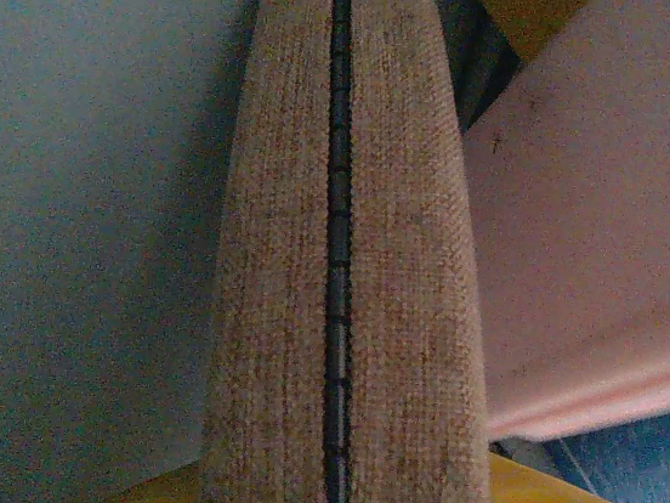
In the left-right direction, how far is the tan zipped pouch seen at 392,304 from the fingers?
0.6 cm to the right, more or less.
